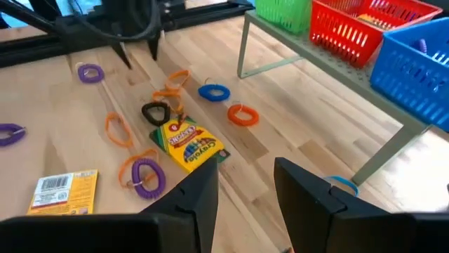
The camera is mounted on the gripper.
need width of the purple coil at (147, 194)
It's about 43 mm across.
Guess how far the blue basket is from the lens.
It's roughly 222 mm from the lens.
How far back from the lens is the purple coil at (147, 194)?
The purple coil at (147, 194) sits about 294 mm away.
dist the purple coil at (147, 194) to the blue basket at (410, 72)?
Looks like 327 mm.
